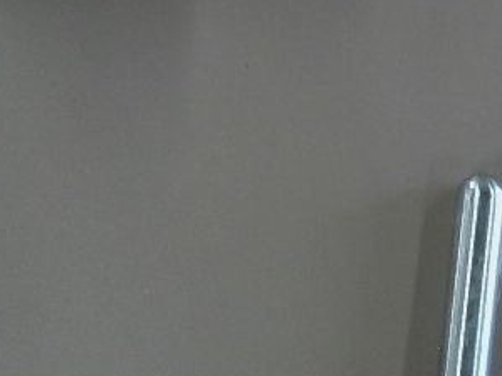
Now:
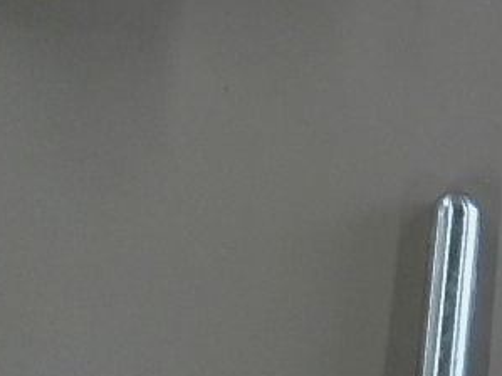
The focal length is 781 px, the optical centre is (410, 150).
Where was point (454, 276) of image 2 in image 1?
[479, 260]
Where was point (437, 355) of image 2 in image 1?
[461, 340]
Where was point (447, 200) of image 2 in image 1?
[473, 182]
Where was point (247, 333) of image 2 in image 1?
[266, 316]
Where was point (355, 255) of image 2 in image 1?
[377, 238]
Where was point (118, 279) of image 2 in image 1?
[135, 259]
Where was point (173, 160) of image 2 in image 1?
[192, 138]
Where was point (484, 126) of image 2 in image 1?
out of view
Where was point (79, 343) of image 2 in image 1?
[95, 324]
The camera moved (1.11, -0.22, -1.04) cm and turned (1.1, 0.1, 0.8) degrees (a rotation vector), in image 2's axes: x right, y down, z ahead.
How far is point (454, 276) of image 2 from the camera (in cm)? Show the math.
Same point in image 1: (479, 260)
Lens distortion: small
Corrected for the turn = (479, 260) rotated by (-1.1, -0.1, -0.8) degrees = (479, 274)
Parallax in x = 479 - 454 = 25 px
Pixels from centre = 479 - 410 = 69 px
Depth = (focal length * move right - pixels from centre * move ahead) / parallax = (781 * 1.11 - 69 * (-1.04)) / 25 = (866.91 - (-71.76)) / 25 = 938.67 / 25 = 37.5 cm
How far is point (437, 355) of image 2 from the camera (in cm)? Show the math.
Same point in image 1: (461, 340)
Lens distortion: small
Corrected for the turn = (461, 340) rotated by (-1.1, -0.1, -0.8) degrees = (463, 355)
Parallax in x = 463 - 437 = 26 px
Pixels from centre = 463 - 410 = 53 px
Depth = (focal length * move right - pixels from centre * move ahead) / parallax = (781 * 1.11 - 53 * (-1.04)) / 26 = (866.91 - (-55.12)) / 26 = 922.03 / 26 = 35.5 cm
